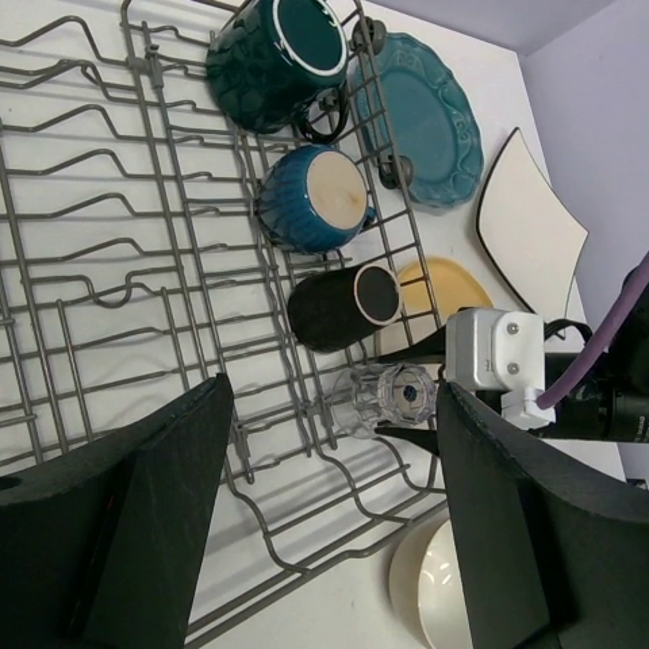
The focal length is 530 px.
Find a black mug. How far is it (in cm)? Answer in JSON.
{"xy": [341, 308], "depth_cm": 40.0}
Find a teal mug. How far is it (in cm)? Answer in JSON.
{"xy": [277, 54], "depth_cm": 37.9}
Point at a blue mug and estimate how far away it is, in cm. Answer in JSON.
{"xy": [315, 200], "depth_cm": 39.9}
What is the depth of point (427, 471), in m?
0.530
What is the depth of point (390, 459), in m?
0.500
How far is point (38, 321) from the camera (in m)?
0.327
